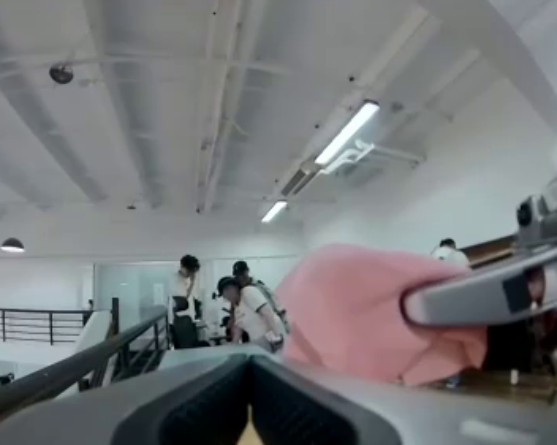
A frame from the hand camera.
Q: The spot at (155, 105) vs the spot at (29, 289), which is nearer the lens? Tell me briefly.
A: I'd say the spot at (155, 105).
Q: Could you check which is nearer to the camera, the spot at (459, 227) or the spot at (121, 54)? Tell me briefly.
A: Looks like the spot at (121, 54).
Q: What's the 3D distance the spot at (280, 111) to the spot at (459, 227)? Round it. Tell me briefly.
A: Roughly 10 feet in a straight line.
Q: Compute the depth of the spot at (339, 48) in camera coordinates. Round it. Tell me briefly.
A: About 8 feet.
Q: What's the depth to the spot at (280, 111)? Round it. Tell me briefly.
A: Depth: 11 feet.
